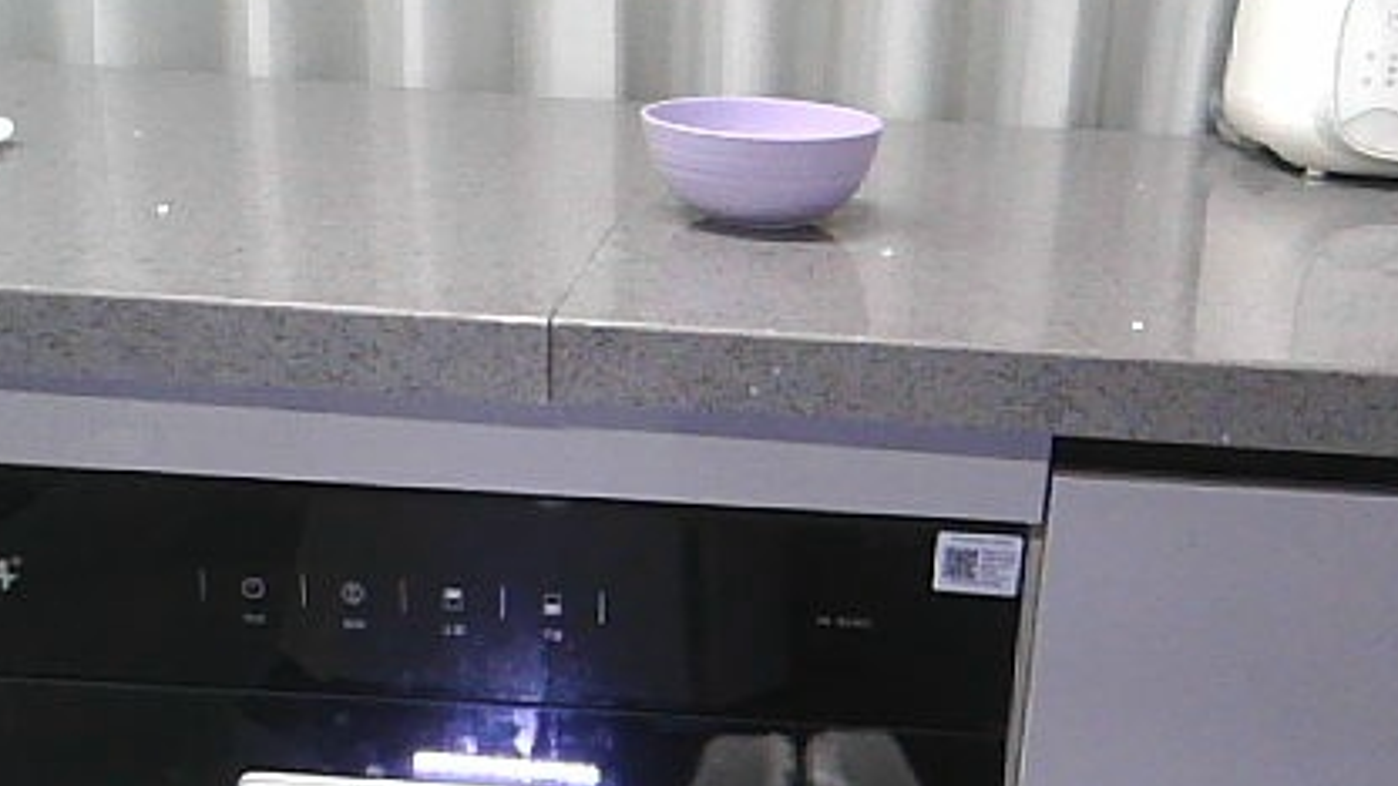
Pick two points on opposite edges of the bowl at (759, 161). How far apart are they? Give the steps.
Actual span ≈ 11.8 cm
Edges: (653, 161), (872, 161)
Apparent span = 872 - 653 = 219 px
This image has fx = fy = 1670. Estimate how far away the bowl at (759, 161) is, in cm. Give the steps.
Depth = focal length * actual span / apparent span = 1670 * 11.8 / 219 = 90.0 cm
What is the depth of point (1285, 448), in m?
0.74
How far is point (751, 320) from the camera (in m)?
0.76
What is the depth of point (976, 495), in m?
0.78
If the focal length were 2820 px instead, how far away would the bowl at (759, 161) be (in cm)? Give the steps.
Depth = focal length * actual span / apparent span = 2820 * 11.8 / 219 = 151.9 cm
